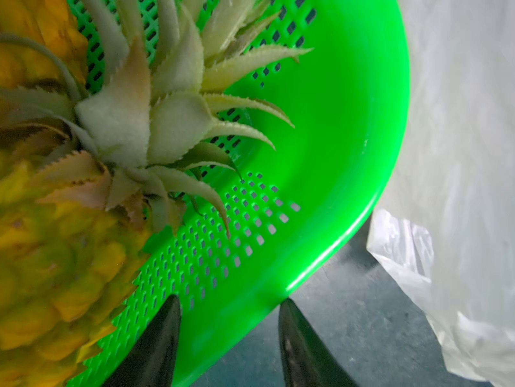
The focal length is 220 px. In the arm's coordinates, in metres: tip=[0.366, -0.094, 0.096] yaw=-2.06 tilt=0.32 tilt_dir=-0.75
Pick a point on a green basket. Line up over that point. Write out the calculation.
Green basket: pixel (305, 196)
Going straight down, the gripper lands at: (230, 309)
Gap right in the picture ≈ 0.038 m
Gap up in the picture ≈ 0.043 m
Picture right, in the arm's axes = (cos(yaw), sin(yaw)) = (cos(-2.06), sin(-2.06)) = (-0.470, -0.883)
Picture up, in the arm's axes = (-sin(yaw), cos(yaw)) = (0.883, -0.470)
Move = gap right · picture right + gap up · picture up = 0.038 · (-0.470, -0.883) + 0.043 · (0.883, -0.470) = (0.020, -0.054) m
Goal = tip + move = (0.366, -0.094) + (0.020, -0.054) = (0.386, -0.148) m
Distance to move = √(0.020² + (-0.054)²) = 0.058 m
Lined up before moving (within 0.02 m)? 0.058 ≥ 0.02, so no
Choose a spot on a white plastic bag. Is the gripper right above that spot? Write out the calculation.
White plastic bag: pixel (468, 187)
Going straight down, the gripper lands at: (230, 309)
Gap right in the picture ≈ 0.214 m
Gap up in the picture ≈ 0.032 m
Picture right, in the arm's axes = (cos(yaw), sin(yaw)) = (cos(-2.06), sin(-2.06)) = (-0.470, -0.883)
Picture up, in the arm's axes = (-sin(yaw), cos(yaw)) = (0.883, -0.470)
Move = gap right · picture right + gap up · picture up = 0.214 · (-0.470, -0.883) + 0.032 · (0.883, -0.470) = (-0.072, -0.204) m
Goal = tip + move = (0.366, -0.094) + (-0.072, -0.204) = (0.294, -0.298) m
Distance to move = √((-0.072)² + (-0.204)²) = 0.216 m
Lined up (within 0.02 m)? 0.216 ≥ 0.02, so no
